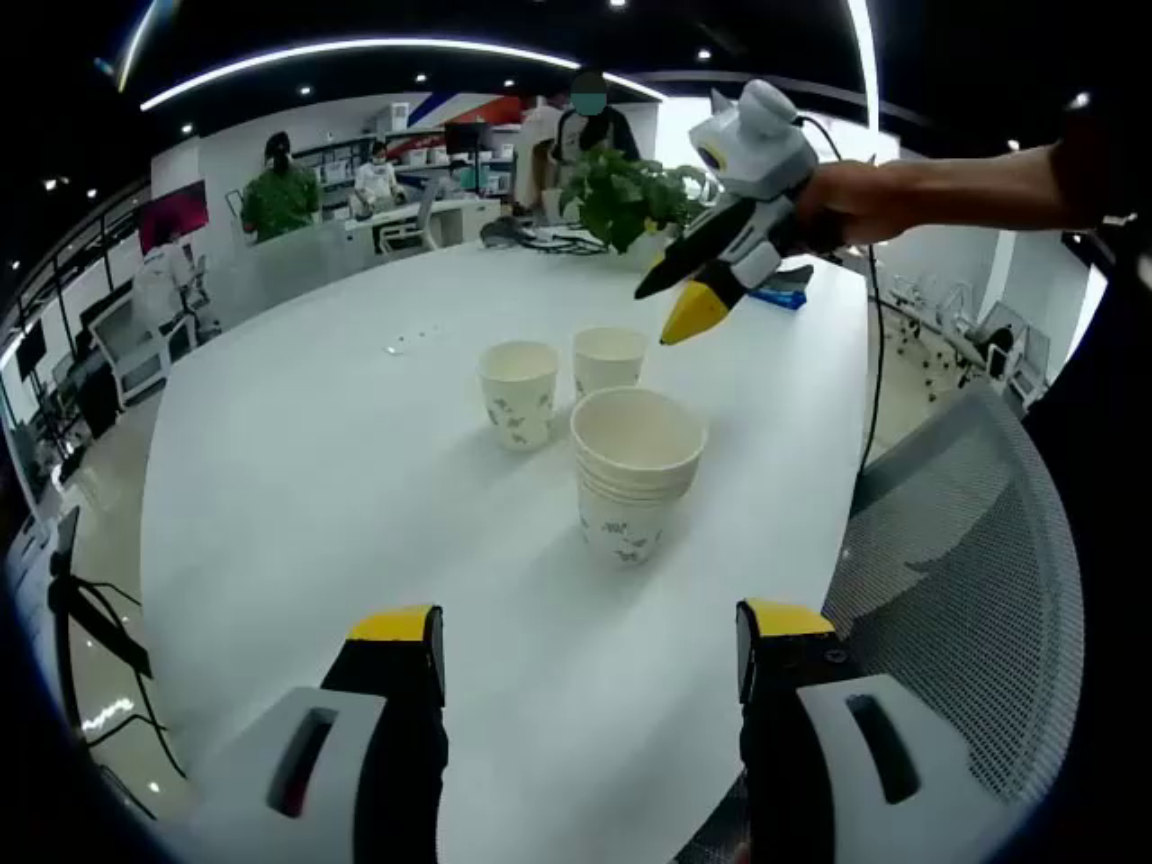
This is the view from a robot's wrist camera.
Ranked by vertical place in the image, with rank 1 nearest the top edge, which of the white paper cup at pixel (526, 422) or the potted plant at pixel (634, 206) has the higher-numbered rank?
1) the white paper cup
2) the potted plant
1)
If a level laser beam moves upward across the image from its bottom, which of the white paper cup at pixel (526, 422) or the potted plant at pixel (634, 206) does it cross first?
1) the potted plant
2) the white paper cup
2)
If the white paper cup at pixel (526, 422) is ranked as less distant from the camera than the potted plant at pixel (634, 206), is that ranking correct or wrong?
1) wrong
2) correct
2)
